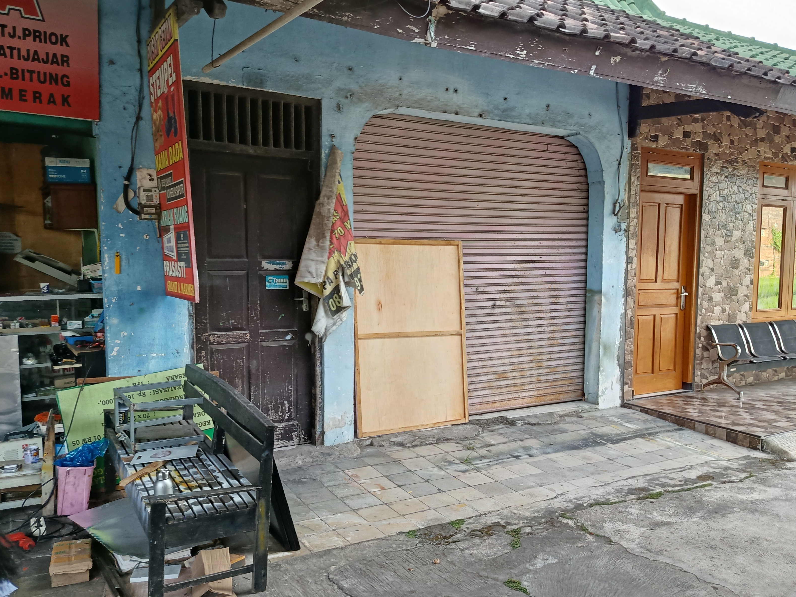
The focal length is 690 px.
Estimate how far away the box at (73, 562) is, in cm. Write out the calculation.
Endpoints: (70, 540), (70, 584)
Physical span: about 20.4 cm
Span in the image = 584 - 540 = 44 px
Depth = focal length * physical span / span in the image = 690 * 20.4 / 44 = 319.9 cm
